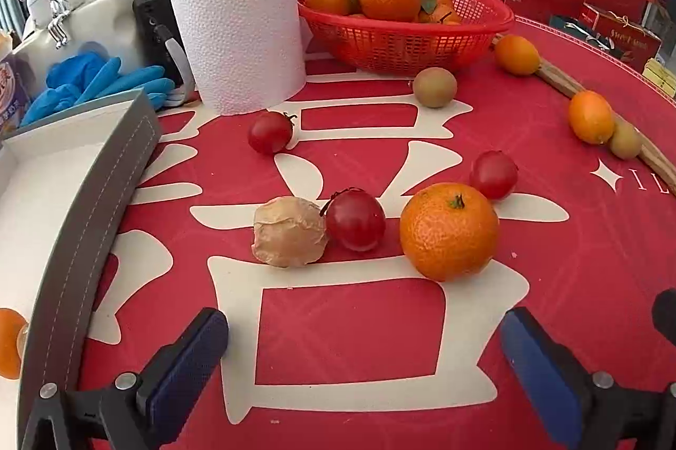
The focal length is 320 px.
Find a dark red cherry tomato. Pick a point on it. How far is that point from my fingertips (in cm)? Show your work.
Where the fingertips would meet: at (362, 303), depth: about 13.1 cm
Dark red cherry tomato: at (355, 220), depth: about 11.6 cm
Ahead = object depth - fingertip depth = 11.6 - 13.1 = -1.5 cm
Right of the fingertips: about -0.2 cm
Down from the fingertips: about -3.5 cm
Distance = sqrt(ahead^2 + right^2 + down^2) = sqrt((-1.5)^2 + (-0.2)^2 + (-3.5)^2) = 3.8 cm
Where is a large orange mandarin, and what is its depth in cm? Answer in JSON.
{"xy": [449, 231], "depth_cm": 10.2}
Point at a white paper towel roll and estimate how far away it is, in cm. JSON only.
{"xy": [237, 26], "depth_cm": 14.2}
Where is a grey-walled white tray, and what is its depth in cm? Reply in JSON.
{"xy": [92, 229], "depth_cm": 11.0}
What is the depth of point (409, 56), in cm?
17.9
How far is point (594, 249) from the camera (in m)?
0.128
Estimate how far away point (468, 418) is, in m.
0.091
